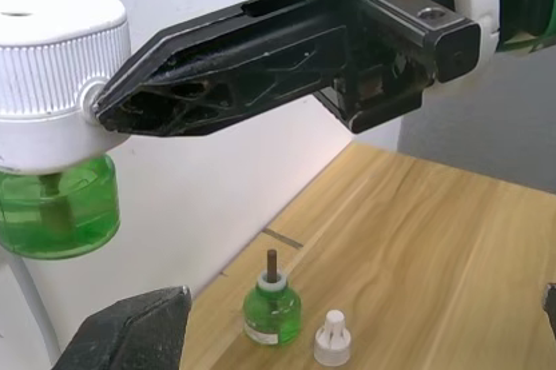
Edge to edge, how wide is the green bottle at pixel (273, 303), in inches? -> 1.6
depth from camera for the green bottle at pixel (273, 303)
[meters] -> 0.392
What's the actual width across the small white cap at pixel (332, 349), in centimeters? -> 2.6
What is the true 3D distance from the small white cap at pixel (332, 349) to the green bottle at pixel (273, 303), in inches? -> 2.1
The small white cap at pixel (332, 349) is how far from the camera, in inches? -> 15.4
